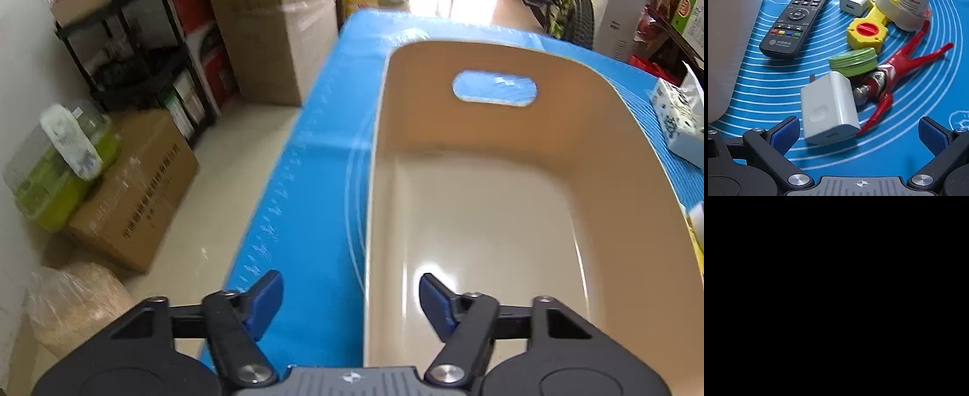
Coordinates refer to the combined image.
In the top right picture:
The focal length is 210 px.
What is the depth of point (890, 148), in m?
0.185
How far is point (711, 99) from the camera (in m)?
0.155
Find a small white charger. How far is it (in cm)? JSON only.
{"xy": [856, 0], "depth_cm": 27.9}
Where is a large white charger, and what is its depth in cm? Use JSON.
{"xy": [830, 112], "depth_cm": 16.1}
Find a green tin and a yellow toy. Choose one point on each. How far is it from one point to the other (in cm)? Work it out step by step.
Green tin: pixel (853, 62), depth ≈ 19.0 cm
Yellow toy: pixel (867, 31), depth ≈ 24.1 cm
Difference across the image ≈ 4.1 cm
Depth difference = 24.1 - 19.0 = 5.1 cm
Straight-line distance = √(difference across the image² + depth difference²) = √(4.1² + 5.1²) = 6.5 cm
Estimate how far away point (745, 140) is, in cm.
7.9
